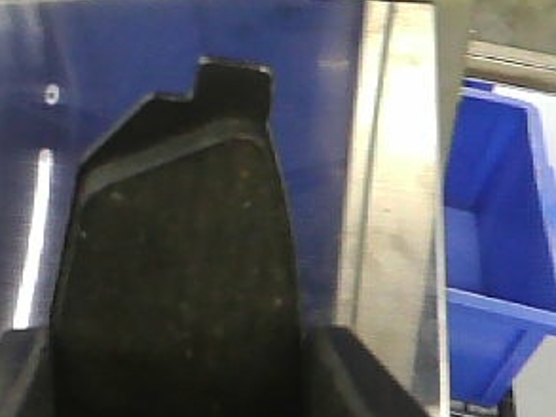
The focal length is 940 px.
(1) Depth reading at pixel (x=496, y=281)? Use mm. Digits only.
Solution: 1179
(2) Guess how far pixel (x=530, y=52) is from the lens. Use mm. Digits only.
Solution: 676
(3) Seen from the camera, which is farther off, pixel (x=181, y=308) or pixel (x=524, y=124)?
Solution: pixel (x=524, y=124)
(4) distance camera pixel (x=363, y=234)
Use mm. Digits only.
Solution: 430
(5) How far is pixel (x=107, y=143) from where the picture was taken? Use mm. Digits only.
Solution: 130
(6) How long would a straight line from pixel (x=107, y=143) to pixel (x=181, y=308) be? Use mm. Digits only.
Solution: 25
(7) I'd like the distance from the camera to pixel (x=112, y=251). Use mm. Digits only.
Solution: 124
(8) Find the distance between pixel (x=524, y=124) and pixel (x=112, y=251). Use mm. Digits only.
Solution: 1146
